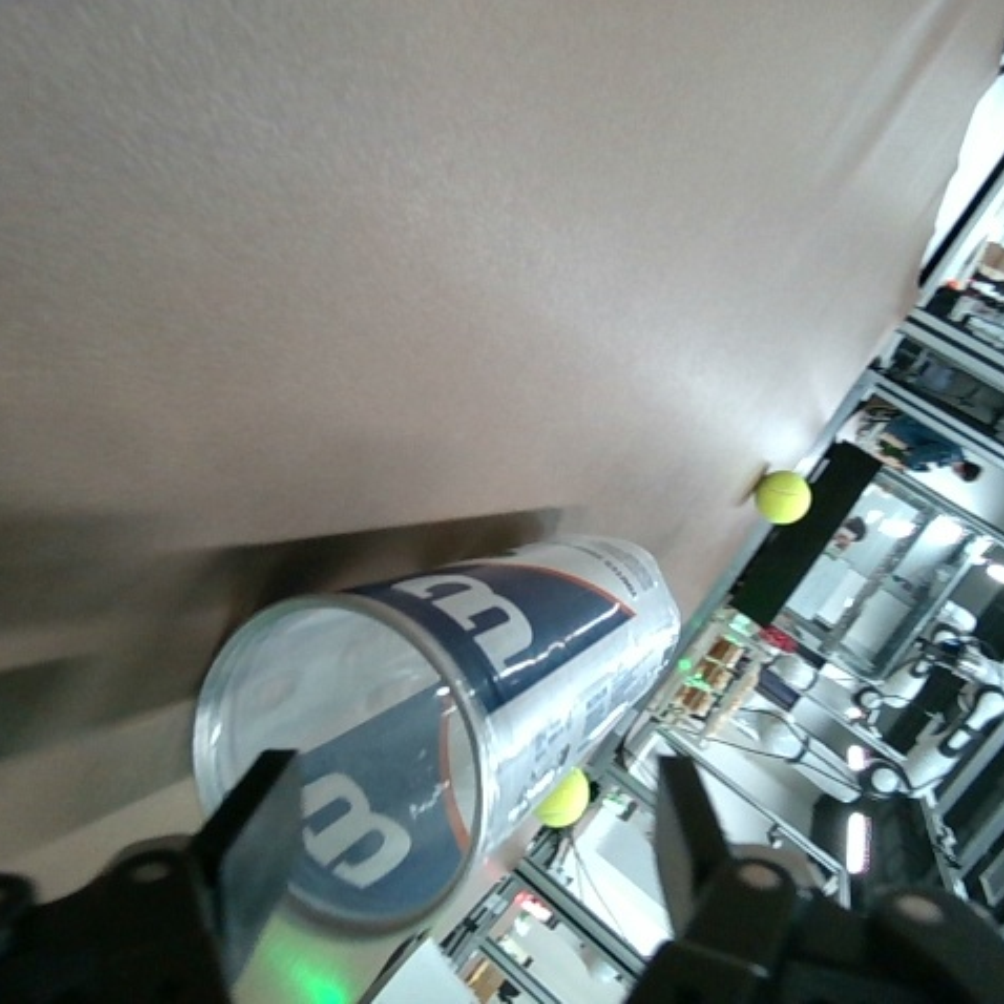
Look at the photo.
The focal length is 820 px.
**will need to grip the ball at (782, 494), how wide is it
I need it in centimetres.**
approx. 5.8 centimetres

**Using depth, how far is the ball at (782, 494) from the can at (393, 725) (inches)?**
approx. 29.2 inches

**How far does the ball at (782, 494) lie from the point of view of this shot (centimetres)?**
approx. 88.7 centimetres

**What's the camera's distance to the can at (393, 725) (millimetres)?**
approx. 216 millimetres

